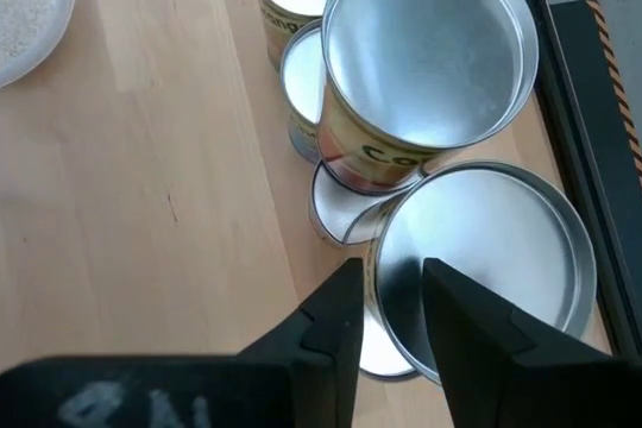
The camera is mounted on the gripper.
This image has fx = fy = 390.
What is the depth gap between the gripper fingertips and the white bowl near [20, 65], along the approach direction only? 188 mm
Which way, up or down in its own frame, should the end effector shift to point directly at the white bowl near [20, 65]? up
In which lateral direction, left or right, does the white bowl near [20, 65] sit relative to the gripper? left
